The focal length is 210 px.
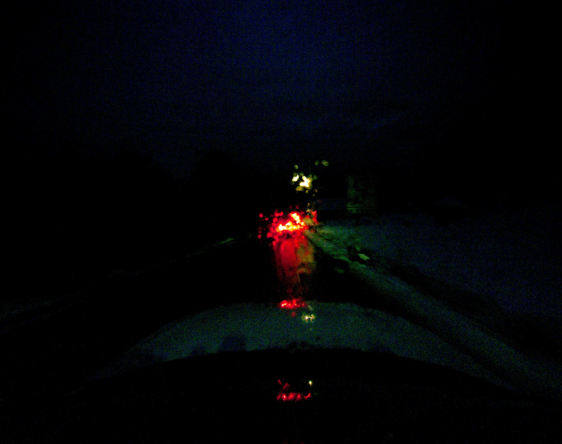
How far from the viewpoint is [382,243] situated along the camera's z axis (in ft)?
43.4

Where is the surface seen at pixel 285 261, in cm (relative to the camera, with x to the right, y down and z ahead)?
(1, 154, 806)

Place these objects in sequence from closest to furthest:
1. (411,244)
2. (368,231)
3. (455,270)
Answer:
(455,270), (411,244), (368,231)

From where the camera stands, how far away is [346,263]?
7882 millimetres

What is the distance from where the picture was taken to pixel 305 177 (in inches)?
1047

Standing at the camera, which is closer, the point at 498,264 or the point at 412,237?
the point at 498,264

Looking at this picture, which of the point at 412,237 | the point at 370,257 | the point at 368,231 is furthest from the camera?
the point at 368,231

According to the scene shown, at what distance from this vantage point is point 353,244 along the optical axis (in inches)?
530

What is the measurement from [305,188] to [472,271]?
69.1 feet

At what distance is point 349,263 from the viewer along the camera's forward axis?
777cm

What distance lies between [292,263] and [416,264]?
15.3ft

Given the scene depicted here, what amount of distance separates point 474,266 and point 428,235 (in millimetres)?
8249

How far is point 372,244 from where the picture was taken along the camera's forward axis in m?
13.4

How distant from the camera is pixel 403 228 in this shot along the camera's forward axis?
67.0ft

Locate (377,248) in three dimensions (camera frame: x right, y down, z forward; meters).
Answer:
(5.22, 1.55, 11.82)

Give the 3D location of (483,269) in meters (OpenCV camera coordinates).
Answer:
(6.22, 1.50, 6.58)

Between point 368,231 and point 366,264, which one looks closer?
point 366,264

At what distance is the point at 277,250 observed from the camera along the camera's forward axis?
11.4 metres

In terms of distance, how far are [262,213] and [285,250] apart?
208 ft

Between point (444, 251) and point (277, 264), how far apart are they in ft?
24.9

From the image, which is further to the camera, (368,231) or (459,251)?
(368,231)

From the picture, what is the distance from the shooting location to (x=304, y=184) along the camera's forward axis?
87.5 feet

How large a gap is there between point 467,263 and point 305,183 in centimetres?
2058
